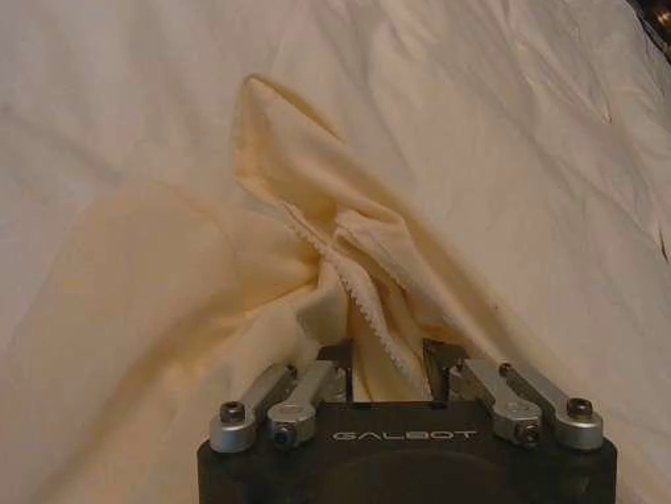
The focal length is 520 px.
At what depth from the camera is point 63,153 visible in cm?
23.9

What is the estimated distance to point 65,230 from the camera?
22.0 centimetres

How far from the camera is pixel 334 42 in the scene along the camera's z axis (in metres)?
0.40

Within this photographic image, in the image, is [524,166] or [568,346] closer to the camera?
[568,346]

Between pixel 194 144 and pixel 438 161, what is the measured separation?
229 mm

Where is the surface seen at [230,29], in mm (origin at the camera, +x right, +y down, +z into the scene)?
(-68, -144, 335)

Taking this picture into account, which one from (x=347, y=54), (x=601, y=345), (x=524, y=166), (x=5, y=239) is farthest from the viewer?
(x=524, y=166)

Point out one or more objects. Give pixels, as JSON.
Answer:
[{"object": "clothes", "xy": [268, 257]}]

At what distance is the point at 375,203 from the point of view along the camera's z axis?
218mm

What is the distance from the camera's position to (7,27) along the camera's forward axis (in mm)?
250

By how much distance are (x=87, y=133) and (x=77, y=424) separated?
5.54 inches

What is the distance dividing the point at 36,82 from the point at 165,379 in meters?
0.16

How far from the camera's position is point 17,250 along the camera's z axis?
205 millimetres

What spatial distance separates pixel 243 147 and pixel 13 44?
121mm

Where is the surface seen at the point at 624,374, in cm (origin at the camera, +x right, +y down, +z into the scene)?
(26.7, 11.3, 46.9)

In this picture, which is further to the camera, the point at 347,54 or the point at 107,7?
the point at 347,54

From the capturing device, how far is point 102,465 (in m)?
0.17

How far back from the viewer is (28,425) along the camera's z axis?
0.17 m
